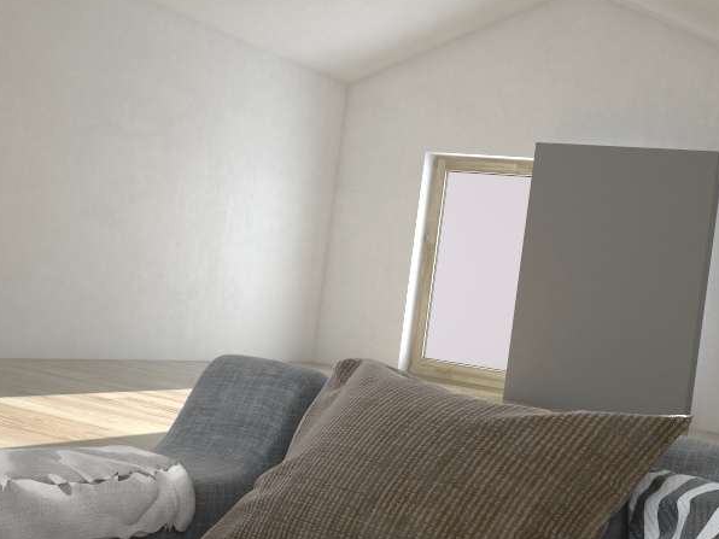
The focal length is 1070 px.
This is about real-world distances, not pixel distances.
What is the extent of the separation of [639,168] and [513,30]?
1.96 metres

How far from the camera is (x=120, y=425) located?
17.4ft

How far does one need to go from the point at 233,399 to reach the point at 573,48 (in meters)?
8.36

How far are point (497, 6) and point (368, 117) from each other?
5.74 ft

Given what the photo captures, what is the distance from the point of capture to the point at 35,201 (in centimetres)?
781

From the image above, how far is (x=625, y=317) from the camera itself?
28.3 ft

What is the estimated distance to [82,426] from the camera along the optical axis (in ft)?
16.9

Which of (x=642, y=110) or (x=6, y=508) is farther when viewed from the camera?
(x=642, y=110)

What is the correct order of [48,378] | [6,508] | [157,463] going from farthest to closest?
[48,378] > [157,463] > [6,508]

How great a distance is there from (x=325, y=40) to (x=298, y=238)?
187 centimetres

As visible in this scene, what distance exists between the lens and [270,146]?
9.85 metres

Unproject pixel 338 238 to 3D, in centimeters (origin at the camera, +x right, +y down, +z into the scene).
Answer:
(-20, -31, 1067)

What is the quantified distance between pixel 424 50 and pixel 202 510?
30.0ft

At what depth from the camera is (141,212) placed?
340 inches

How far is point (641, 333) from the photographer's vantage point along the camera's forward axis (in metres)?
8.54

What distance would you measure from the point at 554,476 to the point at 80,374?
6451 mm

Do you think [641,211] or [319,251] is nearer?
[641,211]

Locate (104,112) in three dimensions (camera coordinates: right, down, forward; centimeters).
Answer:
(-187, -116, 824)

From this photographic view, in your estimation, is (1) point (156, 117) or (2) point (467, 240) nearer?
(1) point (156, 117)

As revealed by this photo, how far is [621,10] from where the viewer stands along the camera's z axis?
921cm

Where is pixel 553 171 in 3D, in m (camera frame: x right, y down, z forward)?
(1.66, -0.84, 9.10)

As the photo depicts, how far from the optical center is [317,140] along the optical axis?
10.4 m

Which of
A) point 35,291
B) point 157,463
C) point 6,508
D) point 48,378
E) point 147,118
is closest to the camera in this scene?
point 6,508
